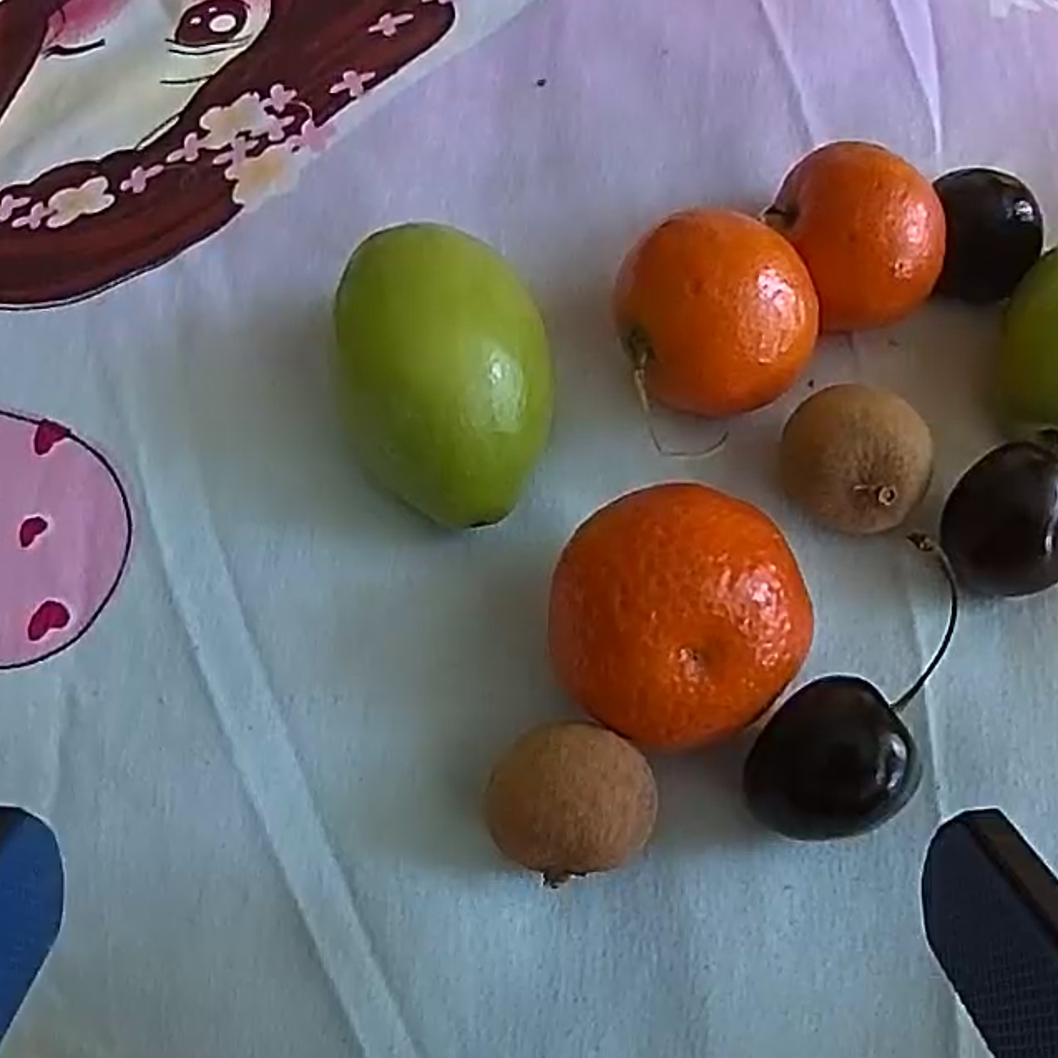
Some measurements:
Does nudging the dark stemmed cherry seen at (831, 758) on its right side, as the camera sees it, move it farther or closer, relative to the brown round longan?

closer

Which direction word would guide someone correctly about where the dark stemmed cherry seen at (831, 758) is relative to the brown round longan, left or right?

right

